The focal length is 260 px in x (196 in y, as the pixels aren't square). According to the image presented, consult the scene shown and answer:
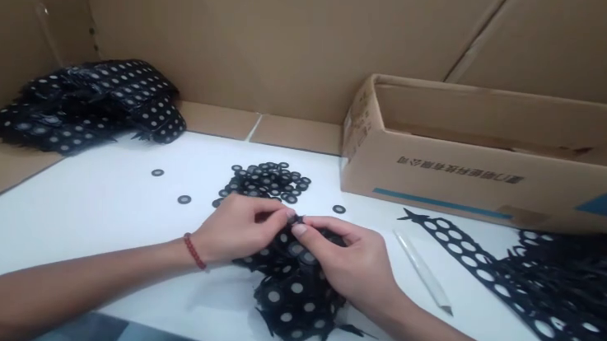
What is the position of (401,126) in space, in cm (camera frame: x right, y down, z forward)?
(20.9, -13.4, 64.1)

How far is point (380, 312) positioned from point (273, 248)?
0.105 m

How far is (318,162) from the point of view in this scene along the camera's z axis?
0.511m

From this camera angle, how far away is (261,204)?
0.256 metres

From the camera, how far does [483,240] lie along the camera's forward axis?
42.7cm

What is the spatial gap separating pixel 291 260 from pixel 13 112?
49.6 cm

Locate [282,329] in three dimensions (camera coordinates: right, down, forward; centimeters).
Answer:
(-2.0, 18.2, 23.3)

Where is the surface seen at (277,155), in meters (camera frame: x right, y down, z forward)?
(-0.053, -0.040, 0.503)

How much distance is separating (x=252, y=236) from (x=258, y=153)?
11.58 inches

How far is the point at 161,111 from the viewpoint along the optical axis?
0.431 meters

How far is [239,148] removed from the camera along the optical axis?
0.499 m

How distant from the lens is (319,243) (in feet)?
0.836

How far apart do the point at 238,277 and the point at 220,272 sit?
0.021 meters

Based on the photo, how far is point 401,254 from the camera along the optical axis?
0.368 metres

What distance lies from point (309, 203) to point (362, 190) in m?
0.095

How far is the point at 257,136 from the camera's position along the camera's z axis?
54.8 cm

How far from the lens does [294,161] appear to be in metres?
0.499

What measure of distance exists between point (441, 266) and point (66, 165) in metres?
0.566
